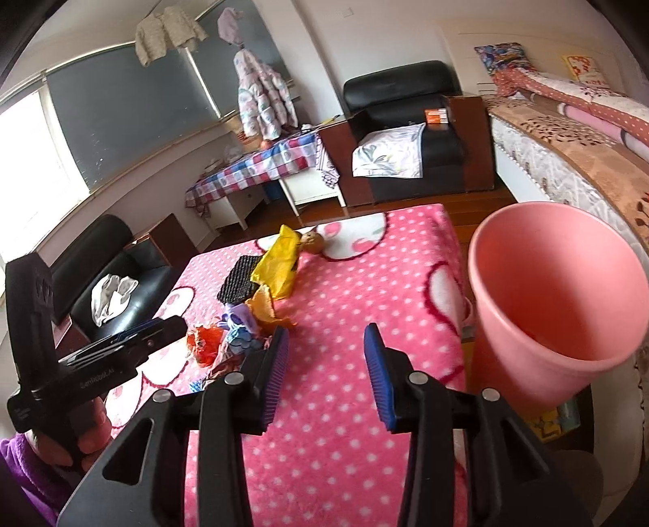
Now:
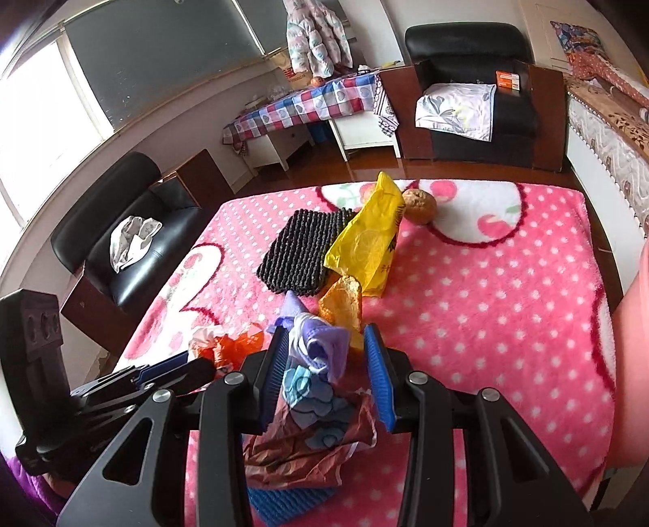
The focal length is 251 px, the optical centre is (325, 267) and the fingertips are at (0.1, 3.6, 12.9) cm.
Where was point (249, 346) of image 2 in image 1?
[215, 331]
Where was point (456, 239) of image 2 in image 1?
[336, 258]
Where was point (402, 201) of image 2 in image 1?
[299, 240]
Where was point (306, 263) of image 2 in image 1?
[245, 286]
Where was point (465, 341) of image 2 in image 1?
[333, 312]
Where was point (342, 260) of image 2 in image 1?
[260, 277]
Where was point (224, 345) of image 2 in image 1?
[200, 330]
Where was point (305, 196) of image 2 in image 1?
[247, 247]
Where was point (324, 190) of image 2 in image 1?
[259, 241]
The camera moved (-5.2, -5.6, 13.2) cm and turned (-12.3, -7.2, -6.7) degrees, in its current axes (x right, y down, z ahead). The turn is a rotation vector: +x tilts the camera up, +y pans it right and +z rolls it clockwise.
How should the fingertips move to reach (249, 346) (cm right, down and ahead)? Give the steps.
Match in image 1: (215, 331)
Lens distortion: small
Corrected for the turn = (215, 331) rotated by (12.3, 7.2, 6.7) degrees = (250, 264)
Shift in y = 264 − 346 = -82 px
Pixels from centre = 264 − 267 = -3 px
Depth = (focal length × move down − pixels from centre × move ahead) / shift = (251 × (-5.6) − (-3) × 13.2) / (-82) = (-1405.6 − (-39.6)) / (-82) = -1366 / (-82) = 16.7 cm
Right of the camera ≈ -5.4 cm
Down from the camera ≈ 5.6 cm
From the fingertips = (right, down, depth) − fingertips = (-5.4, 5.6, 16.7) − (0.1, 3.6, 12.9) = (-5.5, 2.0, 3.8) cm
Would closing now pinch that exact spot? no
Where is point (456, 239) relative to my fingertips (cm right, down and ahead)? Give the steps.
Match in image 1: (336, 258)
Lens distortion: too large to triangulate
Depth ≈ 19.7 cm
Right of the camera ≈ 11.4 cm
Down from the camera ≈ -2.5 cm
From the fingertips = (right, down, depth) − fingertips = (11.4, -2.5, 19.7) − (0.1, 3.6, 12.9) = (11.3, -6.1, 6.8) cm
Would closing now pinch that exact spot? no
